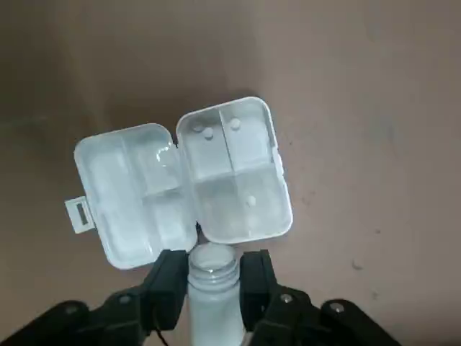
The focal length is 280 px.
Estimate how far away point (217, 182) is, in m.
0.221
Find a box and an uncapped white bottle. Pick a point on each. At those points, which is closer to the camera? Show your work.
Box: pixel (188, 179), depth ~ 22.5 cm
Uncapped white bottle: pixel (212, 307), depth ~ 13.3 cm
Depths: 13.3 < 22.5
Answer: uncapped white bottle
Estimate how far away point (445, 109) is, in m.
0.226
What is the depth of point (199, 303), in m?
0.134
